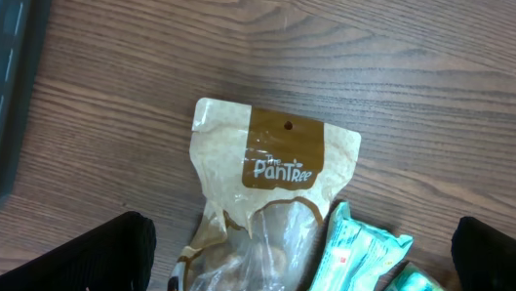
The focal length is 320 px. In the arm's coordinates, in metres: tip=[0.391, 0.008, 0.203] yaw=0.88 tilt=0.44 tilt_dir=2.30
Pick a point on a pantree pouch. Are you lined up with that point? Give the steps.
Pantree pouch: at (274, 158)
Going straight down, the gripper lands at: (284, 157)
Offset right in the picture ≈ -0.007 m
Offset up in the picture ≈ -0.001 m
Picture right, in the arm's axes = (cos(yaw), sin(yaw)) = (cos(0.88), sin(0.88)) = (0.637, 0.771)
Picture up, in the arm's axes = (-sin(yaw), cos(yaw)) = (-0.771, 0.637)
Move = offset right * picture right + offset up * picture up = -0.007 * (0.637, 0.771) + (-0.001) * (-0.771, 0.637) = (-0.004, -0.006) m
Target = tip + move = (0.391, 0.008) + (-0.004, -0.006) = (0.387, 0.002) m
Length of the move = sqrt((-0.004)^2 + (-0.006)^2) = 0.007 m
Lined up (within 0.02 m)? 0.007 < 0.02, so yes
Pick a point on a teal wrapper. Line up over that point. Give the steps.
Teal wrapper: at (413, 278)
Going straight down, the gripper lands at: (284, 157)
Offset right in the picture ≈ 0.121 m
Offset up in the picture ≈ -0.117 m
Picture right, in the arm's axes = (cos(yaw), sin(yaw)) = (cos(0.88), sin(0.88)) = (0.637, 0.771)
Picture up, in the arm's axes = (-sin(yaw), cos(yaw)) = (-0.771, 0.637)
Move = offset right * picture right + offset up * picture up = 0.121 * (0.637, 0.771) + (-0.117) * (-0.771, 0.637) = (0.167, 0.019) m
Target = tip + move = (0.391, 0.008) + (0.167, 0.019) = (0.558, 0.027) m
Length of the move = sqrt(0.167^2 + 0.019^2) = 0.168 m
Lined up before moving (within 0.02 m)? 0.168 >= 0.02, so no
